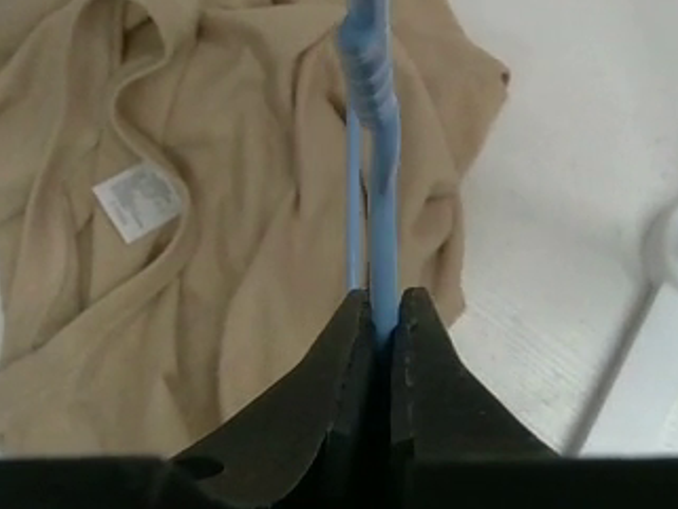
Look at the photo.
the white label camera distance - 39.4cm
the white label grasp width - 3.2cm
